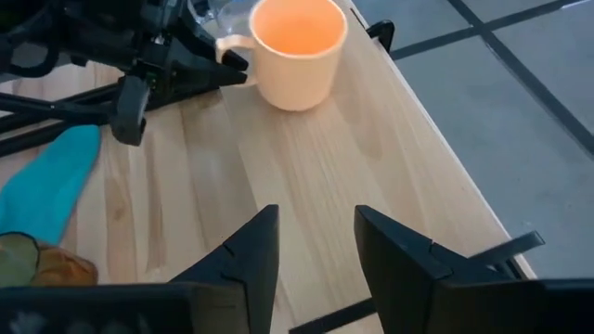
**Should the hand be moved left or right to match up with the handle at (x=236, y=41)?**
left

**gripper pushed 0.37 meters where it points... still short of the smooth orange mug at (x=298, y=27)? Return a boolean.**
false

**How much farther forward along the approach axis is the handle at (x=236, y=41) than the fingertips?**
around 19.8 centimeters

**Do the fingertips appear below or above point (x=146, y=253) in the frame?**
above

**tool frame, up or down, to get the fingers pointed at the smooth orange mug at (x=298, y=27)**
up

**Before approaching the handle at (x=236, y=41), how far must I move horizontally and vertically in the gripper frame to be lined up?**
left 6.5 centimeters; up 6.5 centimeters

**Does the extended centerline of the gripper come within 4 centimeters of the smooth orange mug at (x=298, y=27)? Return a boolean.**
false

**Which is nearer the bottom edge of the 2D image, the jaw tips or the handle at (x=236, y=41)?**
the jaw tips

